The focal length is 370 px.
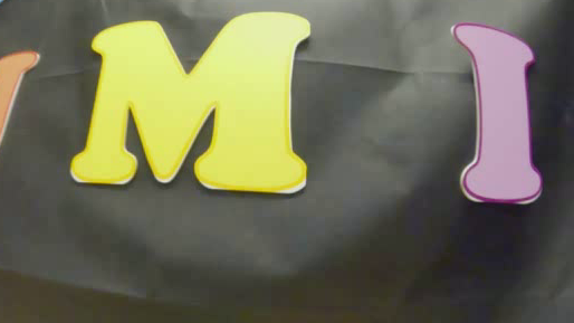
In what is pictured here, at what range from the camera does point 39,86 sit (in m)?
0.516

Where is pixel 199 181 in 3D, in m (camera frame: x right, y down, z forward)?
(-0.115, 0.029, 0.465)

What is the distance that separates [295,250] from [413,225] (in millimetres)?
160

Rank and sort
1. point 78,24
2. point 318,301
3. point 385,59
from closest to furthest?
point 318,301 → point 385,59 → point 78,24

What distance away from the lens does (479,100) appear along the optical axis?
0.457 metres

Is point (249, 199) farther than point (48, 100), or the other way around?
point (48, 100)

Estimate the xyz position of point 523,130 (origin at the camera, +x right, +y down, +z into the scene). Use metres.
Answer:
(0.350, -0.069, 0.447)

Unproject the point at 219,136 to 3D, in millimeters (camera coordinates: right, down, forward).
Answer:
(-90, -39, 478)

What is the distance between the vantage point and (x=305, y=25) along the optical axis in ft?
1.721

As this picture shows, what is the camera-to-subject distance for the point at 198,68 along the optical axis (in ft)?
1.673

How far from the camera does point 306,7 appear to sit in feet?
1.766

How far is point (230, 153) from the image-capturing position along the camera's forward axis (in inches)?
18.54

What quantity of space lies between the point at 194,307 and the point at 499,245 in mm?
446

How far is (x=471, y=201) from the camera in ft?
1.449

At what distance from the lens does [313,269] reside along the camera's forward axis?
435 millimetres

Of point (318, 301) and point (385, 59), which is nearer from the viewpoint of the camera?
point (318, 301)

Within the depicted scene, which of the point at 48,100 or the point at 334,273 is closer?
the point at 334,273

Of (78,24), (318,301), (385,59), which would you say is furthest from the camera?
(78,24)

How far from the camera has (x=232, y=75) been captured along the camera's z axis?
503 millimetres

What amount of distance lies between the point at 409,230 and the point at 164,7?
558 mm

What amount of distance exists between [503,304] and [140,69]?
2.292ft

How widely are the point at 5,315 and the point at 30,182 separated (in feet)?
0.896

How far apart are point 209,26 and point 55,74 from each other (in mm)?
286
